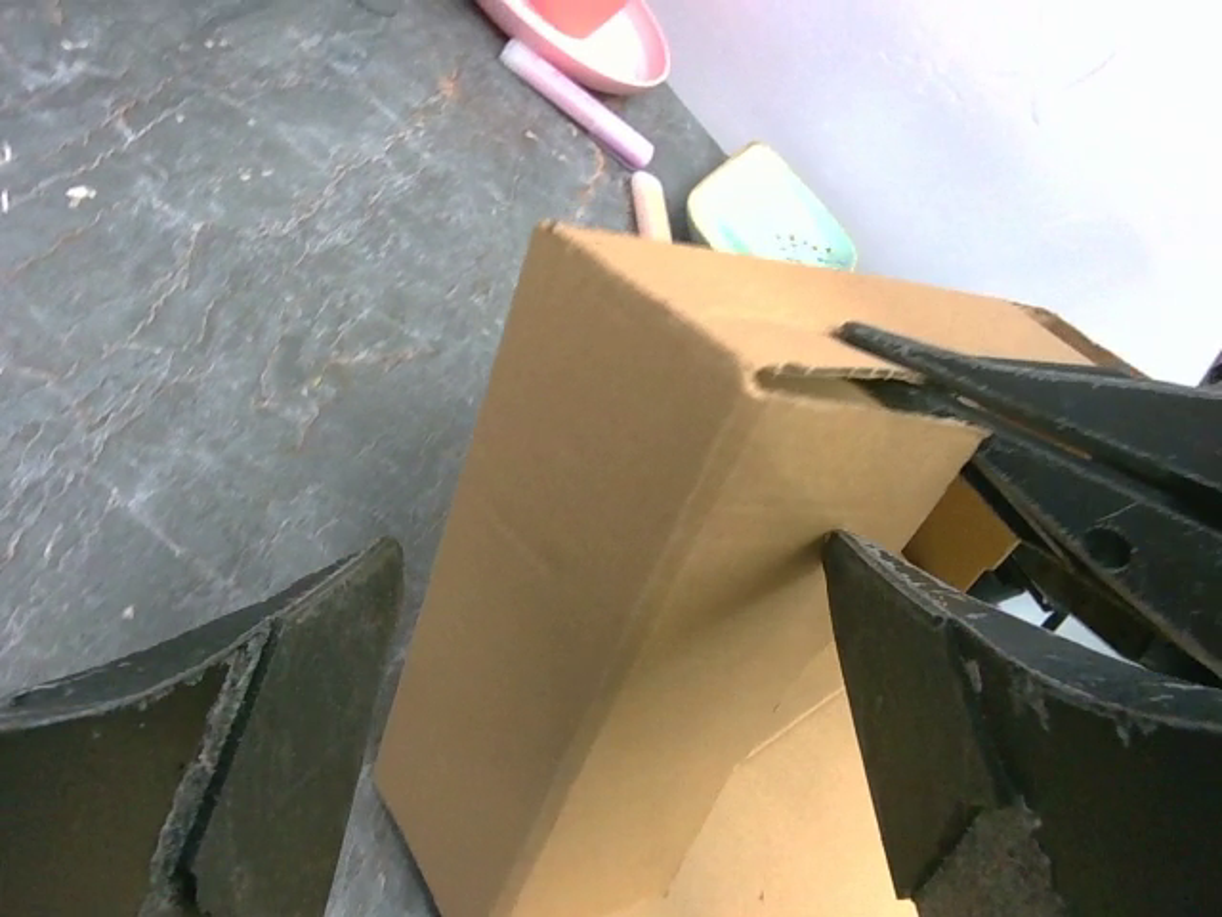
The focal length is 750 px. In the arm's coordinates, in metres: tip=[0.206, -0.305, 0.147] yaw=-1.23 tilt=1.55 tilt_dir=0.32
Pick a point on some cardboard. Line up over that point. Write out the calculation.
Cardboard: at (621, 726)
Spot straight below the gripper: (613, 554)
Offset right in the image: about 0.014 m
Offset up in the image: about -0.027 m
Image right, in the arm's axes = (cos(yaw), sin(yaw)) = (cos(-1.23), sin(-1.23)) = (0.334, -0.942)
Image up, in the arm's axes = (-sin(yaw), cos(yaw)) = (0.942, 0.334)
Move = offset right * image right + offset up * image up = 0.014 * (0.334, -0.942) + (-0.027) * (0.942, 0.334) = (-0.021, -0.022) m
Target = tip + move = (0.206, -0.305) + (-0.021, -0.022) = (0.185, -0.327) m
Distance to move = sqrt((-0.021)^2 + (-0.022)^2) = 0.030 m
Lined up before the move (within 0.02 m)? 0.030 >= 0.02, so no
